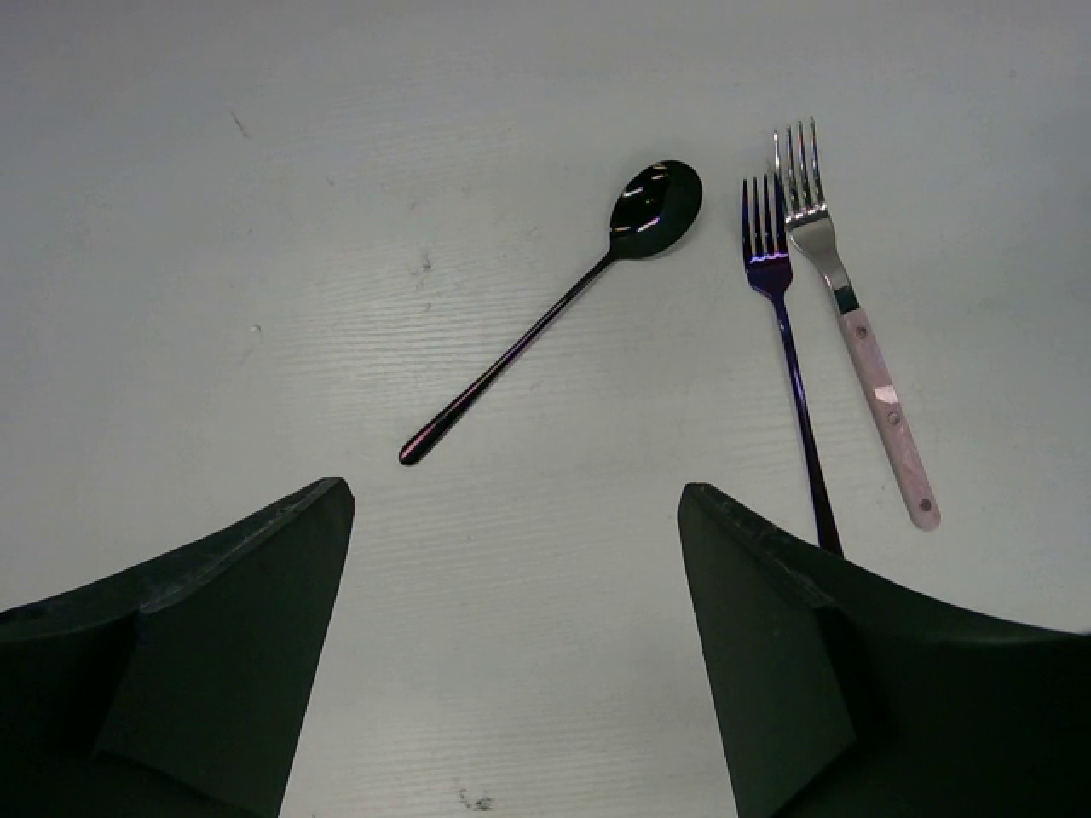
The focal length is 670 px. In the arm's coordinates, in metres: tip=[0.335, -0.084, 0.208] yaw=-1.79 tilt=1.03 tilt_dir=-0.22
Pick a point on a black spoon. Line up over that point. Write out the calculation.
Black spoon: at (657, 208)
Spot straight below the gripper: (529, 507)
Offset right in the image ≈ 0.063 m
Offset up in the image ≈ 0.149 m
Image right, in the arm's axes = (cos(yaw), sin(yaw)) = (cos(-1.79), sin(-1.79)) = (-0.217, -0.976)
Image up, in the arm's axes = (-sin(yaw), cos(yaw)) = (0.976, -0.217)
Move = offset right * image right + offset up * image up = 0.063 * (-0.217, -0.976) + 0.149 * (0.976, -0.217) = (0.132, -0.094) m
Goal = tip + move = (0.335, -0.084) + (0.132, -0.094) = (0.467, -0.178) m
Distance to move = sqrt(0.132^2 + (-0.094)^2) = 0.162 m
Lined up before moving (within 0.02 m)? 0.162 >= 0.02, so no
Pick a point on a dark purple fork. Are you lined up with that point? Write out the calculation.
Dark purple fork: at (767, 259)
Spot straight below the gripper: (529, 507)
Offset right in the image ≈ 0.122 m
Offset up in the image ≈ 0.128 m
Image right, in the arm's axes = (cos(yaw), sin(yaw)) = (cos(-1.79), sin(-1.79)) = (-0.217, -0.976)
Image up, in the arm's axes = (-sin(yaw), cos(yaw)) = (0.976, -0.217)
Move = offset right * image right + offset up * image up = 0.122 * (-0.217, -0.976) + 0.128 * (0.976, -0.217) = (0.098, -0.147) m
Goal = tip + move = (0.335, -0.084) + (0.098, -0.147) = (0.433, -0.231) m
Distance to move = sqrt(0.098^2 + (-0.147)^2) = 0.177 m
Lined up (within 0.02 m)? 0.177 >= 0.02, so no
